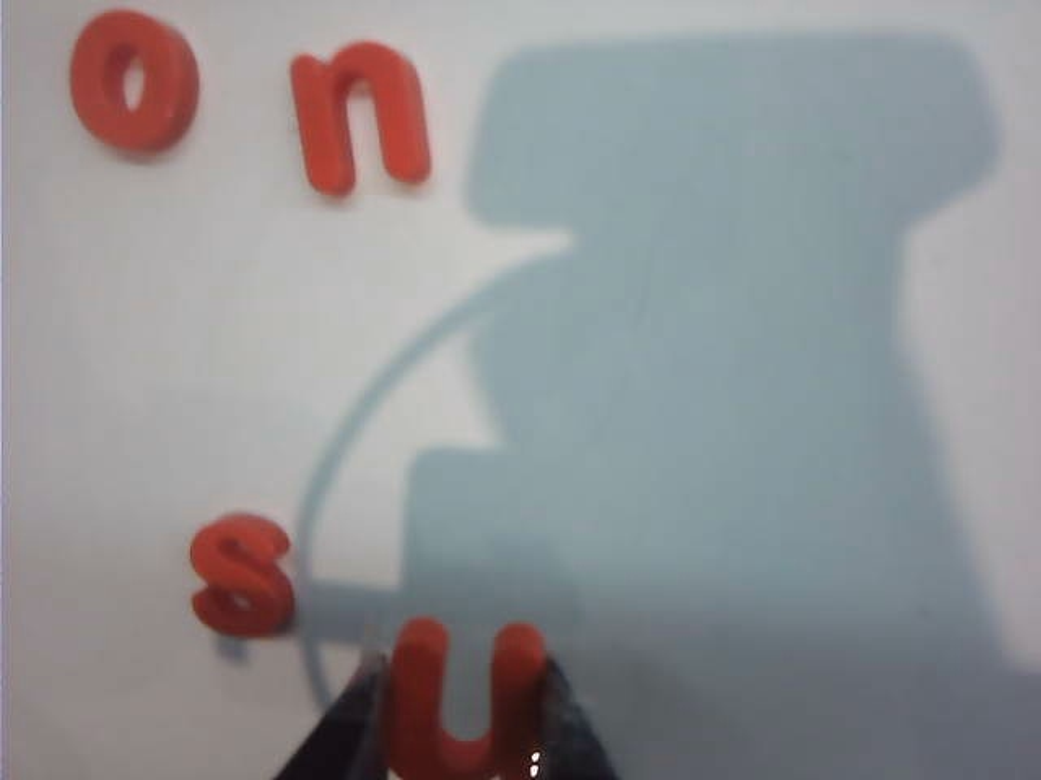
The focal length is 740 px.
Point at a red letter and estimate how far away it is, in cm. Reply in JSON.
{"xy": [121, 36], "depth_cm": 13.7}
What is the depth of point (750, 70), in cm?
11.7
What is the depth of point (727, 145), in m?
0.120
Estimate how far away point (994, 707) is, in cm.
12.1
